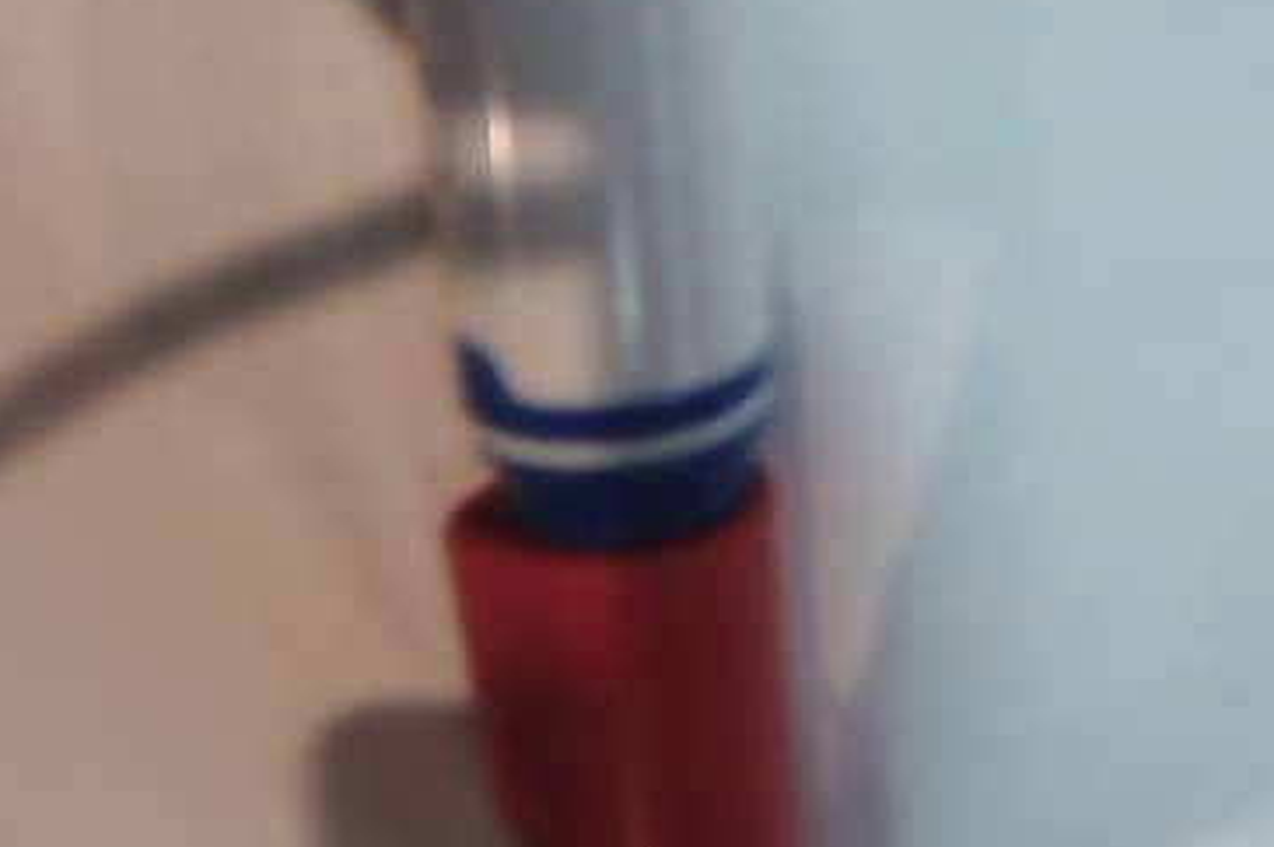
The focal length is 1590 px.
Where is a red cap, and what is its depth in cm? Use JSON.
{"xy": [624, 666], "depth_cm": 7.7}
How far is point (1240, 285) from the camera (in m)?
0.080
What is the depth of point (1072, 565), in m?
0.088
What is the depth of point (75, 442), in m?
0.091
